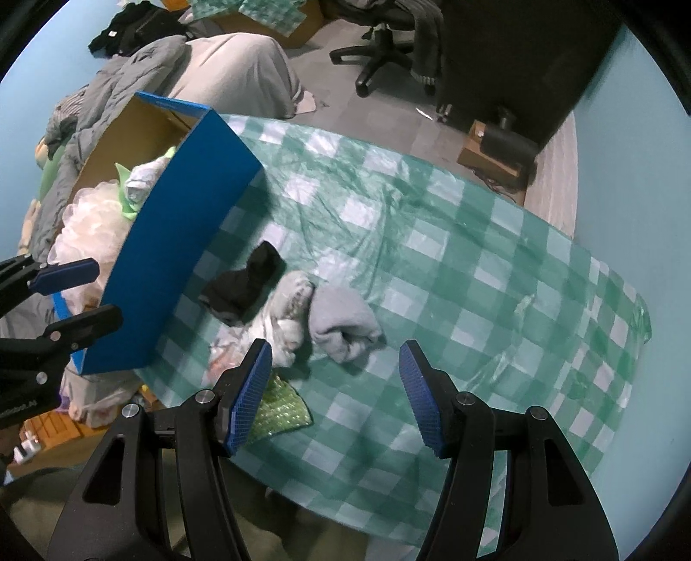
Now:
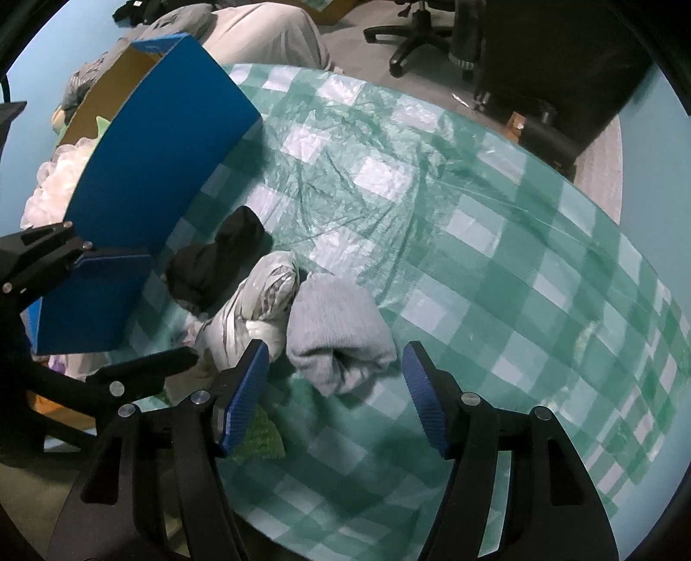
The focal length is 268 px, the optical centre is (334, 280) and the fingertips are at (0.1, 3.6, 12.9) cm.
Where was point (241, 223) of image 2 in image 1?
[264, 253]
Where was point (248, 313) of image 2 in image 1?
[279, 314]
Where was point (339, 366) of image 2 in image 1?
[345, 341]
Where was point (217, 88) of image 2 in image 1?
[231, 149]
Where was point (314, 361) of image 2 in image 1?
[330, 337]
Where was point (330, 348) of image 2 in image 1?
[340, 327]
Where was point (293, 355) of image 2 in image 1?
[317, 334]
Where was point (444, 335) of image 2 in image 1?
[413, 316]
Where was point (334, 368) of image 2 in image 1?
[343, 341]
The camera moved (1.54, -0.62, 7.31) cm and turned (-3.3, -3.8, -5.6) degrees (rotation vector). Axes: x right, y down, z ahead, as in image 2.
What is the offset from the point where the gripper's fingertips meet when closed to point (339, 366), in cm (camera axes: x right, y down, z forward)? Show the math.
Same point in image 1: (345, 341)
Lens distortion: small
Without the rotation = (345, 341) rotated by (3.3, 3.8, 5.6) degrees = (357, 327)
Disparity in y = 327 - 366 = -39 px
Pixels from centre = 327 - 280 = 47 px
Depth = (focal length · move down - pixels from centre · move ahead) / disparity = (268 · (-0.62) - 47 · 7.31) / (-39) = (-166.16 - 343.57) / (-39) = -509.73 / (-39) = 13.1 cm
Right of the camera = (x - centre x) · depth / focal length = (339 - 334) · 13.1 / 268 = 0.2 cm
Down from the camera = (y - centre y) · depth / focal length = (366 - 280) · 13.1 / 268 = 4.2 cm
From the fingertips = (right, down, depth) - fingertips = (0.2, 4.2, 13.1) - (0.1, 3.6, 12.9) = (0.1, 0.6, 0.2) cm
Between the fingers? yes
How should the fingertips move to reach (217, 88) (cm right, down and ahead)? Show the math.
Same point in image 1: (231, 149)
Lens distortion: too large to triangulate
Estimated depth ≈ 14.1 cm
Right of the camera ≈ -8.4 cm
Down from the camera ≈ -13.8 cm
From the fingertips = (right, down, depth) - fingertips = (-8.4, -13.8, 14.1) - (0.1, 3.6, 12.9) = (-8.5, -17.4, 1.2) cm
Between the fingers? no
